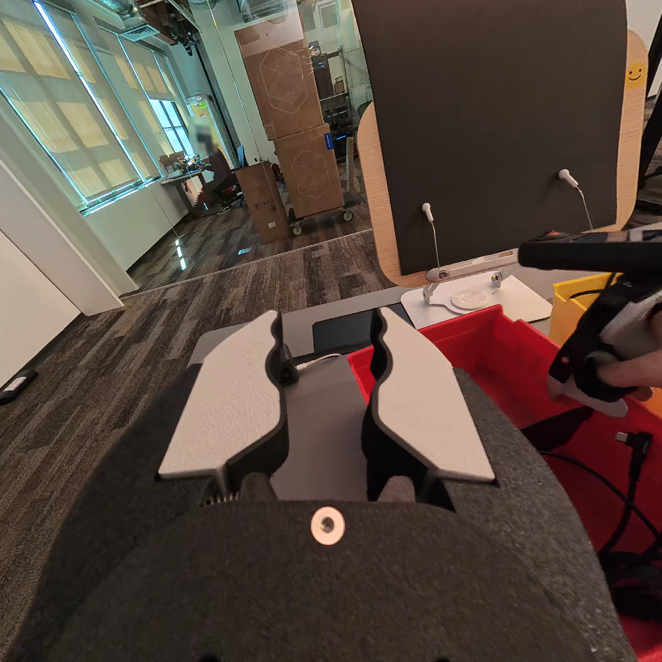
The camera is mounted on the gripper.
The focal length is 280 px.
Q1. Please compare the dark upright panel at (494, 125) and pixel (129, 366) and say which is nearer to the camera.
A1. dark upright panel at (494, 125)

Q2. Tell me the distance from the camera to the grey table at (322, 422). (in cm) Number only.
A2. 40.3

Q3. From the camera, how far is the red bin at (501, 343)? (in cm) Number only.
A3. 36.3

